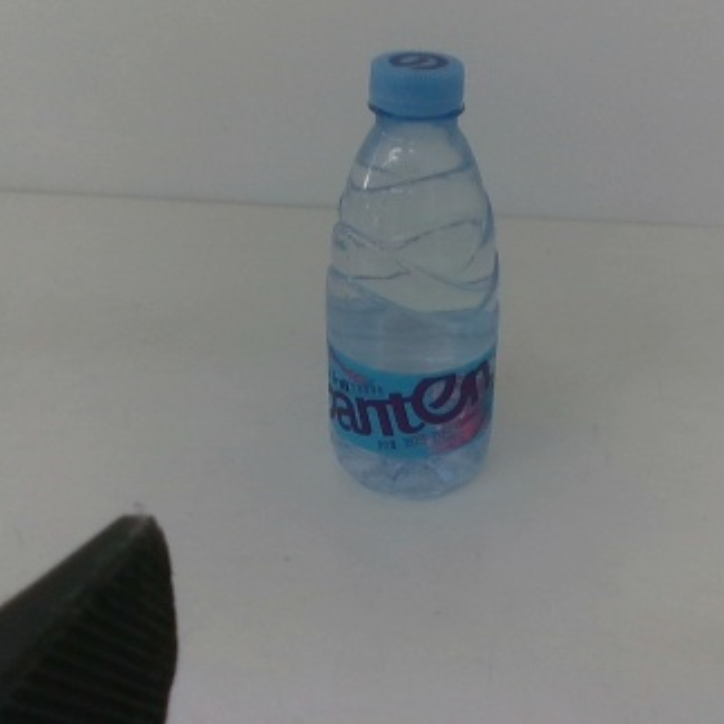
| estimated width of the bottle | 6.0 cm |
| the bottle longest visible dimension | 16.6 cm |
| the bottle z-depth | 34.5 cm |
